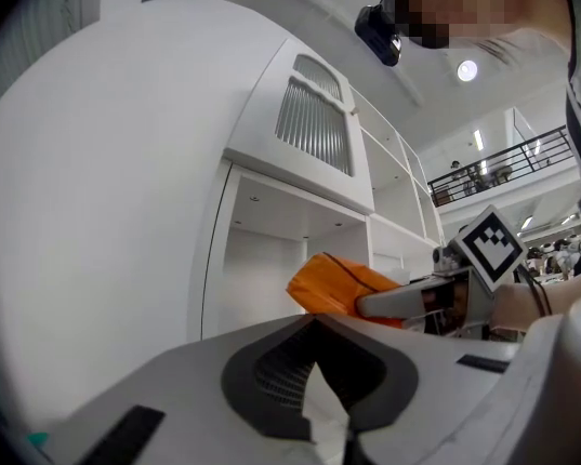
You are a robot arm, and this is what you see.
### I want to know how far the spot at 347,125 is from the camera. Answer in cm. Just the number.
35.9

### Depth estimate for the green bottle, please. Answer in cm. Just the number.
green bottle not found

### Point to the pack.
334,282

